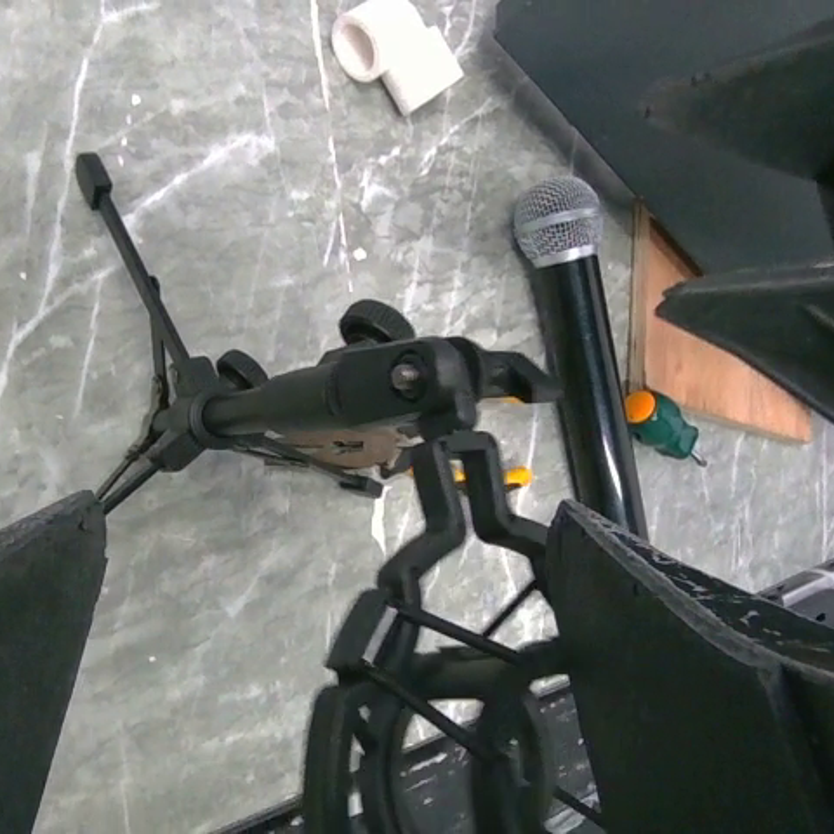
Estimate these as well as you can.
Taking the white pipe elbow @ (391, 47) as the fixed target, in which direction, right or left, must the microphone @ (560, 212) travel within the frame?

Left

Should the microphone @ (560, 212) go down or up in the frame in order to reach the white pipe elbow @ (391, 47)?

Up

